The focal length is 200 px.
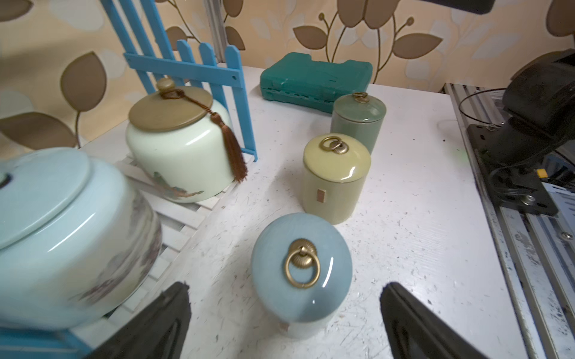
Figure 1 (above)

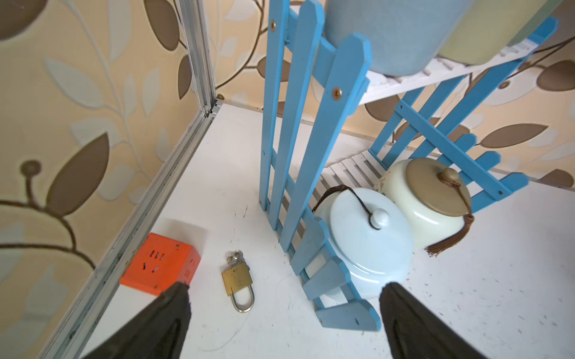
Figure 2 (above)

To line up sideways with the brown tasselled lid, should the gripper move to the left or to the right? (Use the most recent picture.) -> right
